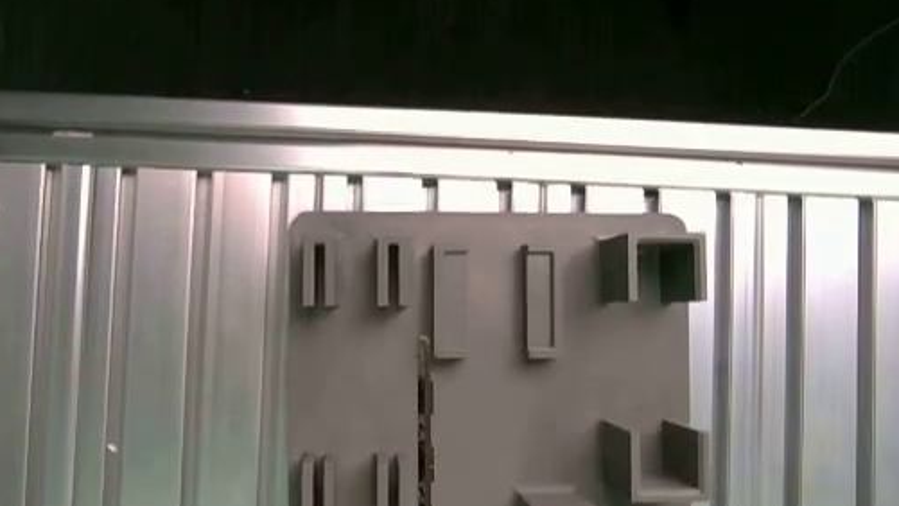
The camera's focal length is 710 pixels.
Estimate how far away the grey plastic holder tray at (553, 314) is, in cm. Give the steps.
Actual size ≈ 20.0 cm
Edge pixels: (289, 433), (700, 433)
Size in the image = 700 - 289 = 411 px
Depth = focal length * actual size / size in the image = 710 * 20.0 / 411 = 34.5 cm
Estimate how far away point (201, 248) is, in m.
0.369
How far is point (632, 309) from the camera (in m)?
0.369
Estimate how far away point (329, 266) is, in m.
0.343
